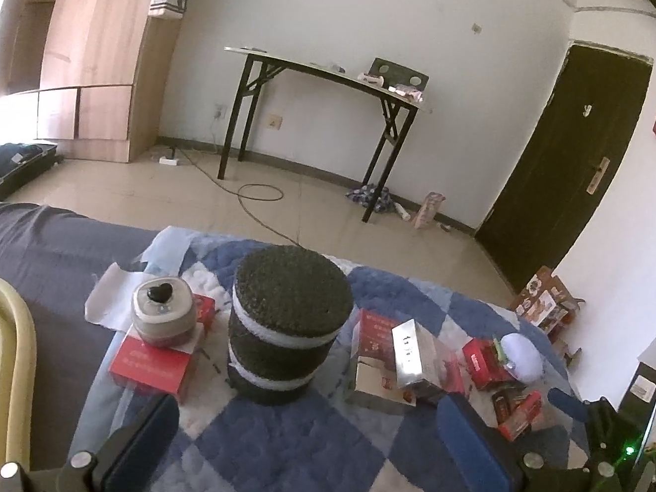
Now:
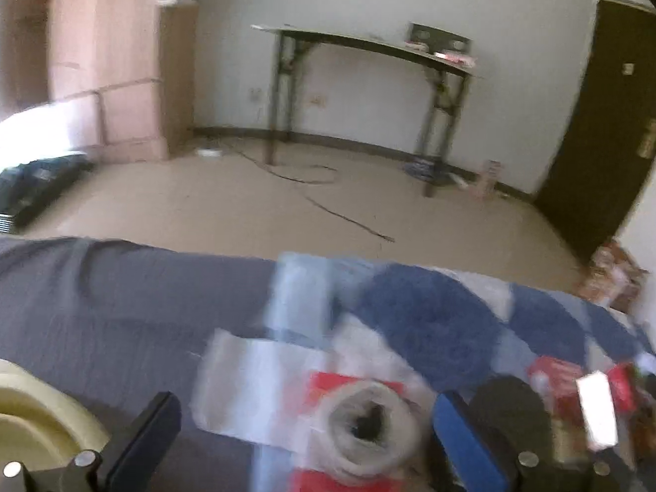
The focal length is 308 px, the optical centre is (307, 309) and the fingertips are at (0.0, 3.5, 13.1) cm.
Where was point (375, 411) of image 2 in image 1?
[166, 287]
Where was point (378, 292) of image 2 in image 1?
[223, 251]
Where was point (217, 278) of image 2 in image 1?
[123, 236]
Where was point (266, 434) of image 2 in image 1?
[122, 324]
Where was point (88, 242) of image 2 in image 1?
[45, 207]
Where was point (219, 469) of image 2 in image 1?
[89, 344]
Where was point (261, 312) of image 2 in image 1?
[140, 255]
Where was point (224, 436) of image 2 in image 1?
[98, 325]
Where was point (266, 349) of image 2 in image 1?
[137, 277]
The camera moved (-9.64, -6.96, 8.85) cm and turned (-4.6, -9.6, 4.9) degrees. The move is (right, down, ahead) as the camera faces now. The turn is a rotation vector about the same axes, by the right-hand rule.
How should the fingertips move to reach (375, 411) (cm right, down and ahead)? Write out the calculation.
In image 1: (166, 287)
Lens distortion: too large to triangulate
Estimated depth ≈ 13.4 cm
Right of the camera ≈ 3.1 cm
Down from the camera ≈ 4.7 cm
Offset = (right, down, depth) - fingertips = (3.1, 4.7, 13.4) - (0.0, 3.5, 13.1) = (3.1, 1.2, 0.3) cm
Between the fingers? maybe
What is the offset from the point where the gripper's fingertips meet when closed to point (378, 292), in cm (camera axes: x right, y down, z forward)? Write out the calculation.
In image 1: (223, 251)
Lens distortion: small
With the camera's turn undone = (223, 251) rotated by (4.6, 9.6, -4.9) degrees = (270, 232)
Disparity in x = 270 - 378 = -108 px
Pixels from centre = 270 - 307 = -37 px
Depth = (focal length * move right - pixels from centre * move ahead) / disparity = (308 * (-9.64) - (-37) * 8.85) / (-108) = (-2969.12 - (-327.45)) / (-108) = -2641.67 / (-108) = 24.5 cm
Right of the camera ≈ 5.8 cm
Down from the camera ≈ -1.4 cm
Offset = (right, down, depth) - fingertips = (5.8, -1.4, 24.5) - (0.0, 3.5, 13.1) = (5.8, -4.9, 11.4) cm
Between the fingers? no
